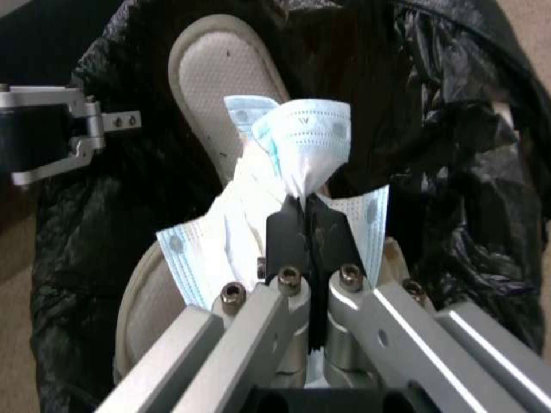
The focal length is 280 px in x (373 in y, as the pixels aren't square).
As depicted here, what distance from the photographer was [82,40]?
0.469 m

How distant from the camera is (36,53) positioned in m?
0.449

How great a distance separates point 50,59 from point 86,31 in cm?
6.8

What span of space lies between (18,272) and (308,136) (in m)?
0.829

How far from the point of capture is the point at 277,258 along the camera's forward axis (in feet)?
0.336

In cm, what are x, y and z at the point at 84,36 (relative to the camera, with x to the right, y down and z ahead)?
(-32.2, -21.4, 46.7)

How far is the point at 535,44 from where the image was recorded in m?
0.613

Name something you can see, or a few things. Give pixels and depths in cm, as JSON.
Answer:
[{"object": "bunched blue-and-white face mask", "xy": [299, 148], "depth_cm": 13.7}]

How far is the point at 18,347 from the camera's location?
593mm

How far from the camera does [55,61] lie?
469mm

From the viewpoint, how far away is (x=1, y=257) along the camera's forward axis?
676 millimetres

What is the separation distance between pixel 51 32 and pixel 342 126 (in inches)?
20.72

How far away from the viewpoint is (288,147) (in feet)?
0.457

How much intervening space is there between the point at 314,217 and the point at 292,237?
0.050 feet

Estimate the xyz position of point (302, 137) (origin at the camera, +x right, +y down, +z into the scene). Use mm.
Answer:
(13, -25, 138)
